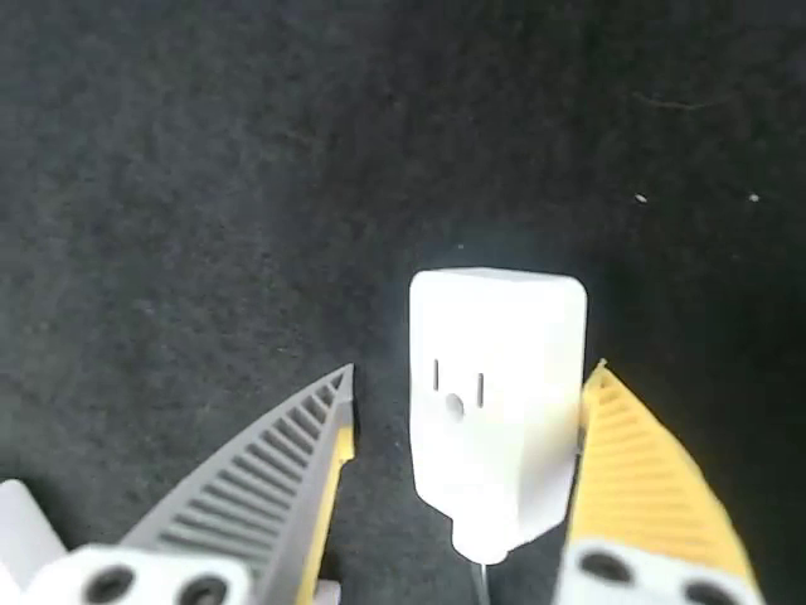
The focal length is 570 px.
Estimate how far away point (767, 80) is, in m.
0.113
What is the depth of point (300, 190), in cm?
13.3
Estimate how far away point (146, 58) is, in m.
0.134
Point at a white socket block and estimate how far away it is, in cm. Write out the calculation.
Pixel: (496, 334)
Opposite edges: (411, 416), (578, 416)
Span in pixels = 578 − 411 = 167 px
Real span ≈ 3.3 cm
Depth = focal length × real span / span in pixels = 570 × 3.3 / 167 = 11.3 cm
